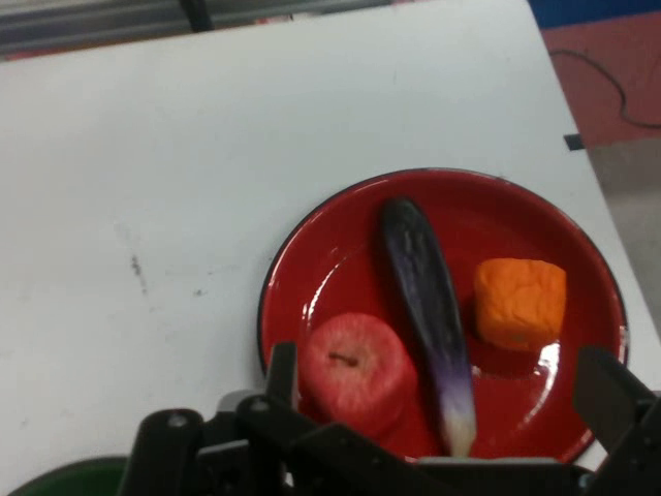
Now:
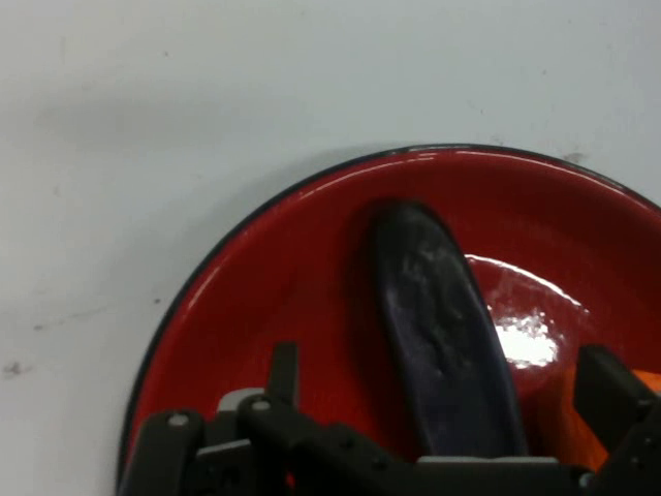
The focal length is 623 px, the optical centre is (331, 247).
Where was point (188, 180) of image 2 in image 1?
[284, 200]
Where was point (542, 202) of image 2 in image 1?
[476, 197]
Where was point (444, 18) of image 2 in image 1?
[428, 108]
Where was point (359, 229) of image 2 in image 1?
[376, 217]
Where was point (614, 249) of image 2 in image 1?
[516, 219]
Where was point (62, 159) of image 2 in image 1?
[218, 193]
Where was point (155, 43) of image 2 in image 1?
[266, 132]
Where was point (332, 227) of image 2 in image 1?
[361, 216]
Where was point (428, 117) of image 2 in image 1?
[417, 161]
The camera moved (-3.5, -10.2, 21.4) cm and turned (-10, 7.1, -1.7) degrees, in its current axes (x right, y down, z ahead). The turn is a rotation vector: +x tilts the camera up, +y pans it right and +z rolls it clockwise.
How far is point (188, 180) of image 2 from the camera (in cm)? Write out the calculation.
Match in image 1: (284, 200)
Lens distortion: small
With the camera's turn undone = (284, 200) rotated by (10, -7.1, 1.7) degrees = (206, 83)
Shift in y = 83 - 180 = -97 px
Pixels from centre = 83 - 247 = -164 px
Depth = (focal length * move down - pixels from centre * move ahead) / shift = (623 * (-10.2) - (-164) * 21.4) / (-97) = (-6354.6 - (-3509.6)) / (-97) = -2845 / (-97) = 29.3 cm
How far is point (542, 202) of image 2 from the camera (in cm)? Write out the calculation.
Match in image 1: (476, 197)
Lens distortion: small
With the camera's turn undone = (476, 197) rotated by (10, -7.1, 1.7) degrees = (402, 90)
Shift in x = 402 - 542 = -140 px
Pixels from centre = 402 - 331 = 71 px
Depth = (focal length * move right - pixels from centre * move ahead) / shift = (623 * (-3.5) - 71 * 21.4) / (-140) = (-2180.5 - 1519.4) / (-140) = -3699.9 / (-140) = 26.4 cm
